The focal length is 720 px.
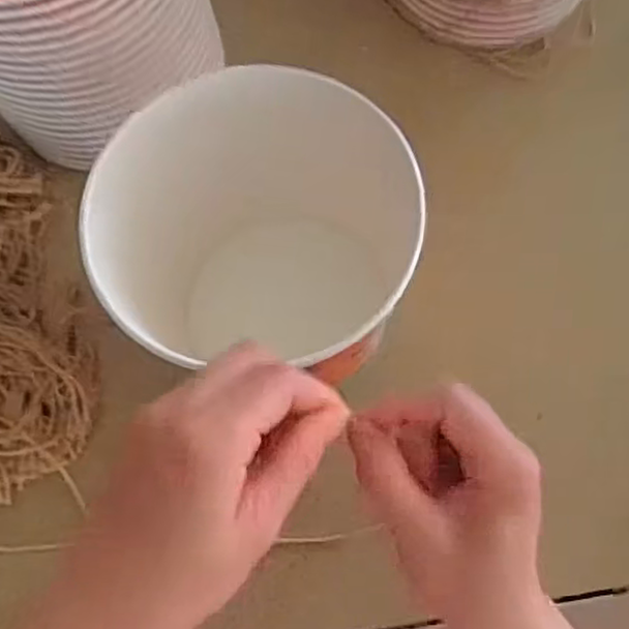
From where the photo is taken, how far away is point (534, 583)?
290 millimetres

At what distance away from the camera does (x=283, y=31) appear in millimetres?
715

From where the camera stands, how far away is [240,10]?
0.705 metres

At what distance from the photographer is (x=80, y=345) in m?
0.478

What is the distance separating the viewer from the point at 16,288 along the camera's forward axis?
1.603 ft

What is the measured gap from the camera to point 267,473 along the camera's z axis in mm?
258

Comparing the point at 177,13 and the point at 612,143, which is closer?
the point at 177,13

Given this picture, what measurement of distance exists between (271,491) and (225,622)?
20.2 centimetres

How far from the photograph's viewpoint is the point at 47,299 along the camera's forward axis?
19.38 inches

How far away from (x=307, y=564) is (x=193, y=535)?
20.3cm

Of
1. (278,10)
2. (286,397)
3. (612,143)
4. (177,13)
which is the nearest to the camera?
(286,397)

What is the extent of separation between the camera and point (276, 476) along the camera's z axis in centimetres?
26.0

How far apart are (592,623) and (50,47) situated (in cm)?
67.0

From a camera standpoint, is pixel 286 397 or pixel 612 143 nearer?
pixel 286 397

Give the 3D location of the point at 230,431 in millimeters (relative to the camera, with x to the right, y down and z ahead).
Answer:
(-27, 39, 242)

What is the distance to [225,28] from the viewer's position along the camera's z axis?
2.341 feet

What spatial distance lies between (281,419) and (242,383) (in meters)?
0.019

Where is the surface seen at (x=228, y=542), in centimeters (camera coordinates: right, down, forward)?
(-2.9, 7.7, 24.5)

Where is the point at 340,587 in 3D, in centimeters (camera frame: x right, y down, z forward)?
(1.6, 16.2, 42.1)

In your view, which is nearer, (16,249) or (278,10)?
(16,249)

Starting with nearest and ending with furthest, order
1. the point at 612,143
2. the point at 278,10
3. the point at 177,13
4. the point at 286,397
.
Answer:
the point at 286,397 < the point at 177,13 < the point at 612,143 < the point at 278,10

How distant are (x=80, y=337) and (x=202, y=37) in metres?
0.216

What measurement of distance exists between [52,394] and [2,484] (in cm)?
5.8
